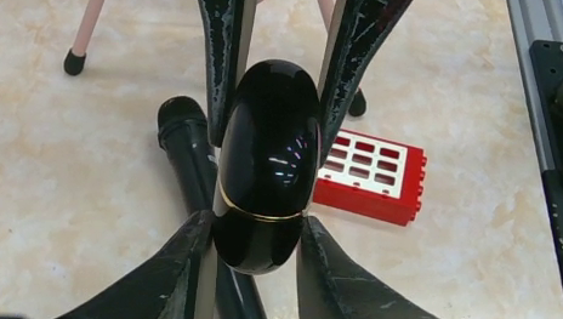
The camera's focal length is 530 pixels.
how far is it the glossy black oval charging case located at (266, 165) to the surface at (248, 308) approximately 28.2 centimetres
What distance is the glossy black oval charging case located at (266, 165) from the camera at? approximately 11.4 centimetres
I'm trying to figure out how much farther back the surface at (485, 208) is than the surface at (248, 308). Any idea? approximately 10.2 centimetres
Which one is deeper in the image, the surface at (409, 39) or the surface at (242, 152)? the surface at (409, 39)
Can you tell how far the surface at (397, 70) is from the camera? approximately 57.0 centimetres
